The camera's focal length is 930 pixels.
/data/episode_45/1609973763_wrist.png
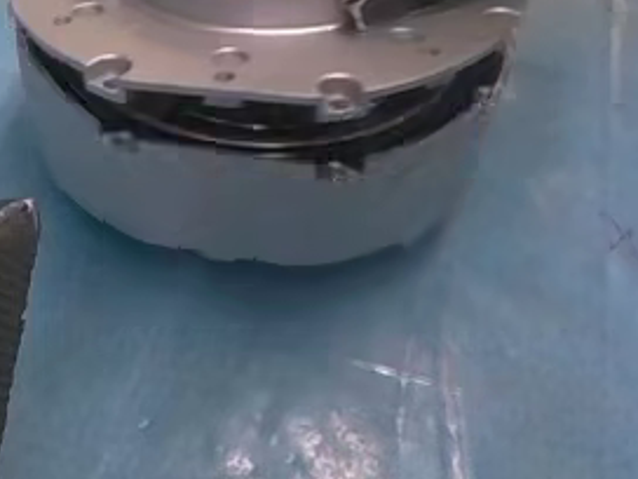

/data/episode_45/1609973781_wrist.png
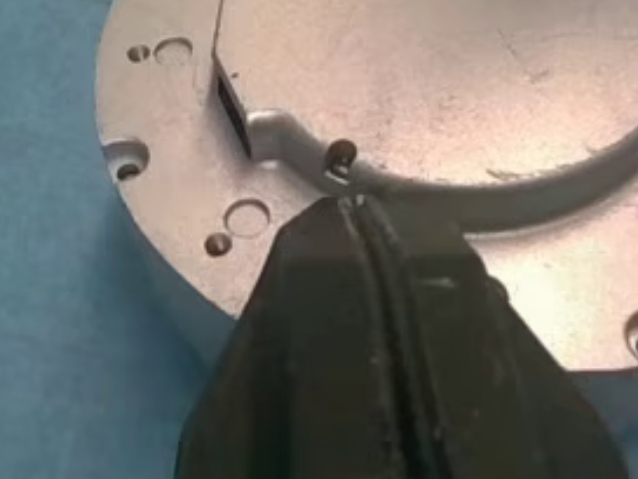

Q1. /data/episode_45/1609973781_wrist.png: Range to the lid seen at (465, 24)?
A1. 12.0 cm

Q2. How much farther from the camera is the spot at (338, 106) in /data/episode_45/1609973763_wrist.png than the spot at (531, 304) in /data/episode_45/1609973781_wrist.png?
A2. 2.2 cm

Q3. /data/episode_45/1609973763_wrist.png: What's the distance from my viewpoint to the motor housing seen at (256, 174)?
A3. 14.0 cm

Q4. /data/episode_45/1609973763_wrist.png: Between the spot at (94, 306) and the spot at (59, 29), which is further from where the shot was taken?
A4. The spot at (94, 306)

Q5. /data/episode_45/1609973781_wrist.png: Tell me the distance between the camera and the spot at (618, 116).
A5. 11.4 cm

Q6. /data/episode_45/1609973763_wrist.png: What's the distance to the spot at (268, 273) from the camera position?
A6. 17.5 cm

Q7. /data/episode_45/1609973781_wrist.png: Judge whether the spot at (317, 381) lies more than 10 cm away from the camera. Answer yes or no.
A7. No

